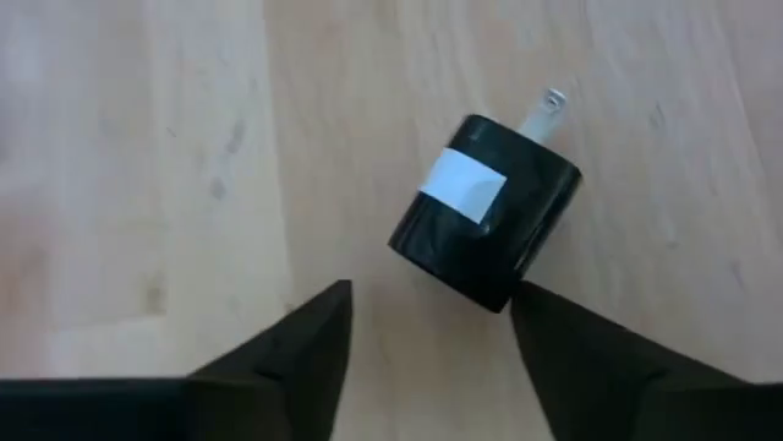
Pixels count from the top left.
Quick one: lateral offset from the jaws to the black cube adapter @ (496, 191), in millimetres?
right 12 mm
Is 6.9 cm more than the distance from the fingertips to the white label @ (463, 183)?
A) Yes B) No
A)
